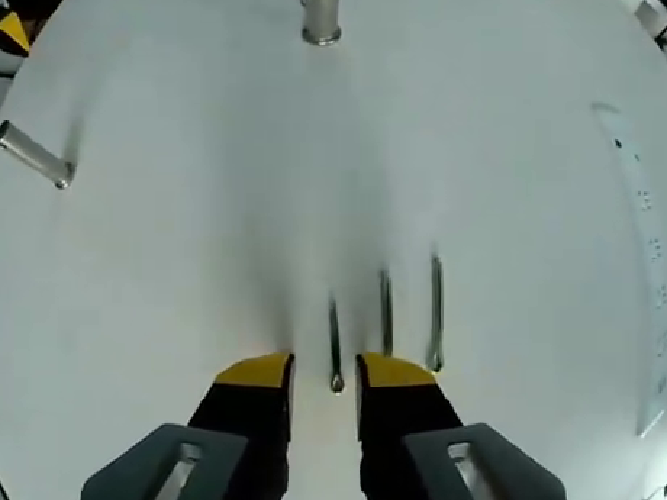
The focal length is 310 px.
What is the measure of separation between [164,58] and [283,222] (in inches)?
5.87

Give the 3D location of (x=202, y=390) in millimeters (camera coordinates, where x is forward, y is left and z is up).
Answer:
(122, 59, -67)

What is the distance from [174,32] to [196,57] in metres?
0.044

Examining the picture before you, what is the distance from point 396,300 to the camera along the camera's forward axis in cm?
13.6

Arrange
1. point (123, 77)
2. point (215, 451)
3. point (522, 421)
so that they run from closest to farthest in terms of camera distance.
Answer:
point (215, 451), point (522, 421), point (123, 77)

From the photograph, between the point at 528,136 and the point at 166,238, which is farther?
the point at 528,136

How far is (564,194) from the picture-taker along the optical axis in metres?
0.155

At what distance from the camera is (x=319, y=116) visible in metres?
0.152

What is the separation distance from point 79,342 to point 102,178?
0.096 meters

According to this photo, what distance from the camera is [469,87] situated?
16.4 cm

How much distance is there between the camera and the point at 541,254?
0.146 metres

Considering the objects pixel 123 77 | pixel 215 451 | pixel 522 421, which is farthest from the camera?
pixel 123 77

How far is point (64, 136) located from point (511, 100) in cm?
31.2

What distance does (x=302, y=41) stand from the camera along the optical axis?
0.163 metres

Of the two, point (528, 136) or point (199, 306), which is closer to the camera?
point (199, 306)

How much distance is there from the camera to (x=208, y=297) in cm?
13.1

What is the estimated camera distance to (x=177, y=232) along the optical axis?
0.445 feet

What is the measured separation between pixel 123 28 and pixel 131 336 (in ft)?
0.812

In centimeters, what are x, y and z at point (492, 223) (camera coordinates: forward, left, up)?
(14.7, -8.4, 1.2)

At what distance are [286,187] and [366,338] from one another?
0.079 metres

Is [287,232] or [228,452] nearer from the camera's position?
[228,452]

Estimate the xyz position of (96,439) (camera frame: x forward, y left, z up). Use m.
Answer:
(0.109, 0.128, -0.114)

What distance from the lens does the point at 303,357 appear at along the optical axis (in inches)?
5.09
